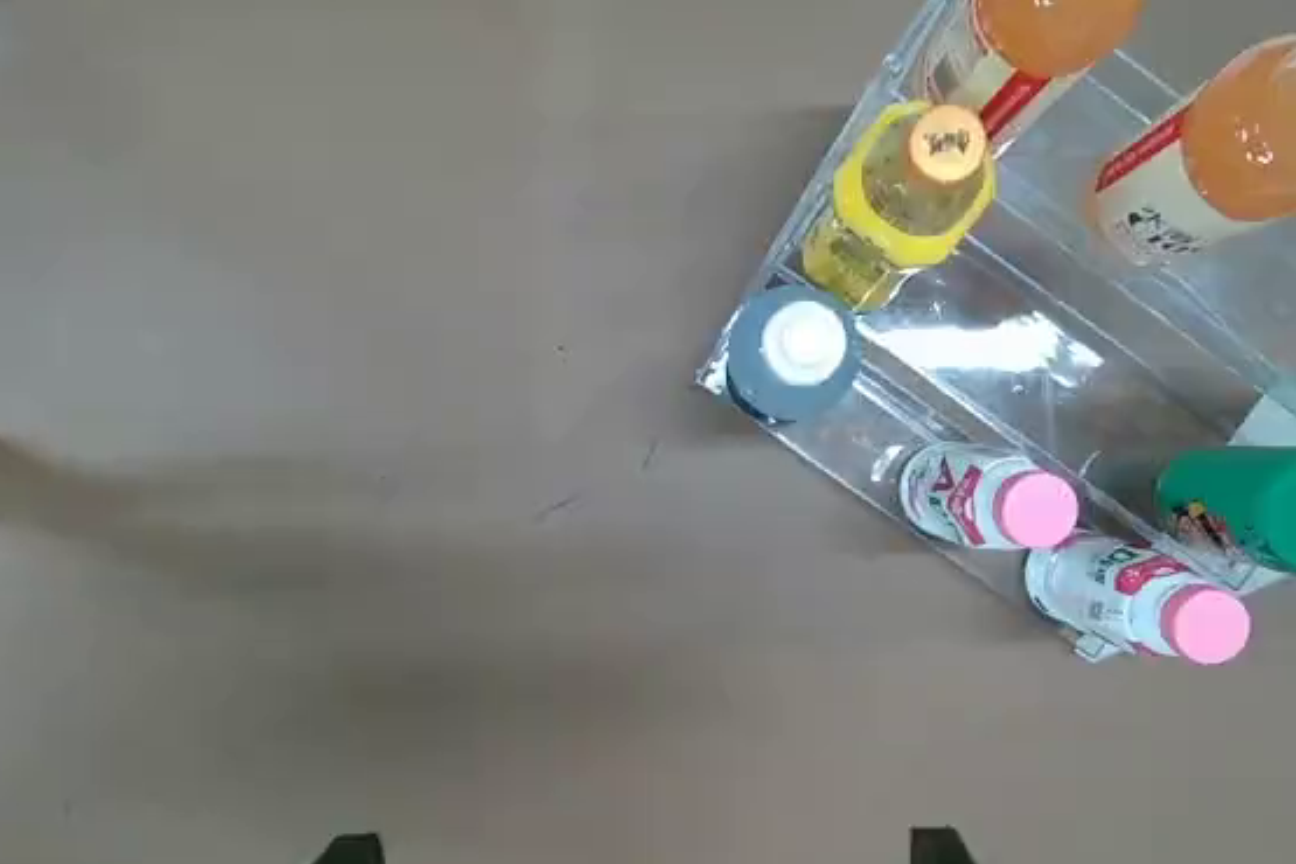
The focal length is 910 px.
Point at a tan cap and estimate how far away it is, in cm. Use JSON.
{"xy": [949, 141], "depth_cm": 33.1}
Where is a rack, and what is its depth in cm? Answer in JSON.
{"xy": [1054, 351], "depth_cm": 57.7}
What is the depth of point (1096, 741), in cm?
67.4
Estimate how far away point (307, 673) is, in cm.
67.2
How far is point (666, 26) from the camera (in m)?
0.63
